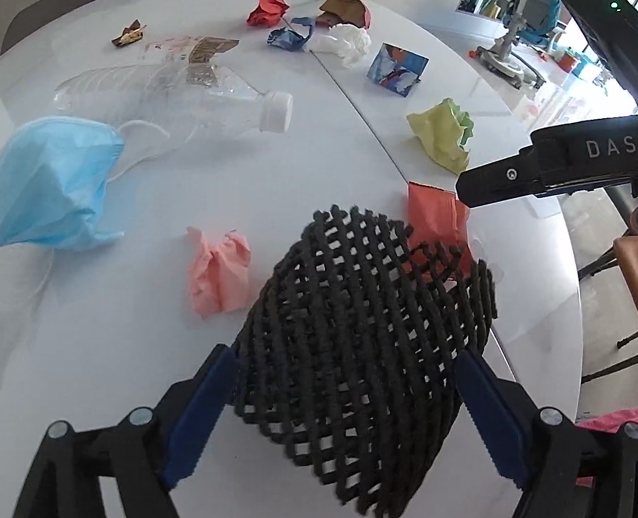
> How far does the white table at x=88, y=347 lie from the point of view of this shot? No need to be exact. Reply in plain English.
Roughly 16 cm.
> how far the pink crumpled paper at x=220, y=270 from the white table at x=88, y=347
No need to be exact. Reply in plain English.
About 10 cm, straight-line.
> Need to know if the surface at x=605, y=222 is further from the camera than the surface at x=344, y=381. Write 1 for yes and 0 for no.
1
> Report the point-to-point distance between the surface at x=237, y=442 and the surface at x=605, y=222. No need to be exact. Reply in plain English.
Approximately 235 cm.
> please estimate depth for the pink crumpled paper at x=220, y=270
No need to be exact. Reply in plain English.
Looks like 17 cm.
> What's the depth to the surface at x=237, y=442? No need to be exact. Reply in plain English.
I'd estimate 15 cm.
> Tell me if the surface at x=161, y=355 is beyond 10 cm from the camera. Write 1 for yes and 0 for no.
1
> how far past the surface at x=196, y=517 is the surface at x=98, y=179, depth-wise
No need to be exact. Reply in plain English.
Something like 5 cm.
